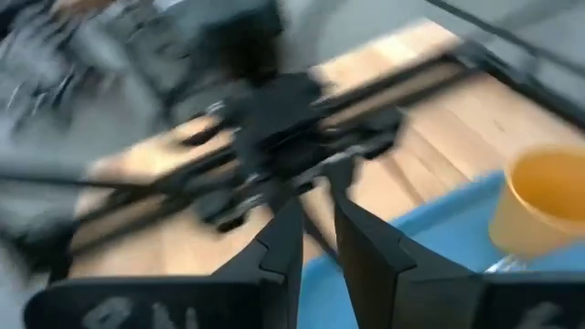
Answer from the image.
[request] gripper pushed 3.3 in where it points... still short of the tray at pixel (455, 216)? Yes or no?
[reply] Yes
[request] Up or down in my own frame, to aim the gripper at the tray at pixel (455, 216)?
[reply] Down
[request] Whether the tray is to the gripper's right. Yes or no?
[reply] Yes
